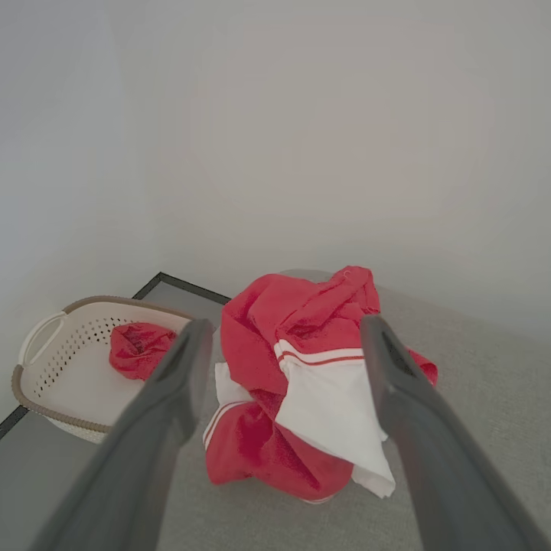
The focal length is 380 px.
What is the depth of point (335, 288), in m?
0.41
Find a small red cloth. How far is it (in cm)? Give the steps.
Location: (141, 339)
Edge pixels: (118, 371), (152, 323)
Size in pixels = √((152 − 118)² + (371 − 323)²) = 59 px
Physical size ≈ 10.6 cm
Depth = focal length × physical size ÷ size in pixels = 380 × 10.6 ÷ 59 = 68.3 cm
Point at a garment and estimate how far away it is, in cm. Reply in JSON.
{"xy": [294, 435], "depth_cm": 28.4}
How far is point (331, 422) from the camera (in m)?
0.28
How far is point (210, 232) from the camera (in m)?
0.80
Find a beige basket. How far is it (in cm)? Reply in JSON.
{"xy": [69, 387], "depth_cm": 68.4}
